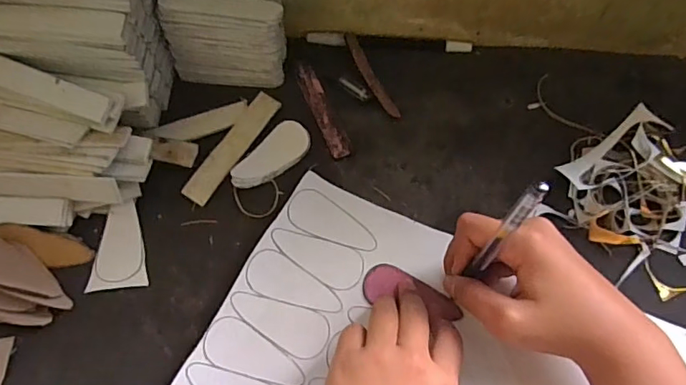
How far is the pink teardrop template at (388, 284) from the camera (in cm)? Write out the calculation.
Endpoints: (362, 289), (462, 311)
Actual span ≈ 7.2 cm
Span in pixels = √((462 − 362)² + (311 − 289)²) = 102 px
Focal length ≈ 490 px
Depth = focal length × actual span / span in pixels = 490 × 7.2 / 102 = 34.6 cm
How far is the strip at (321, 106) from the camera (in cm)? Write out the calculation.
Endpoints: (300, 62), (344, 157)
Actual span ≈ 8.9 cm
Span in pixels = √((344 − 300)² + (157 − 62)²) = 105 px
Depth = focal length × actual span / span in pixels = 490 × 8.9 / 105 = 41.5 cm
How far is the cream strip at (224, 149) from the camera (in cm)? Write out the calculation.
Endpoints: (271, 96), (190, 200)
Actual span ≈ 10.7 cm
Span in pixels = √((271 − 190)² + (200 − 96)²) = 132 px
Depth = focal length × actual span / span in pixels = 490 × 10.7 / 132 = 39.7 cm
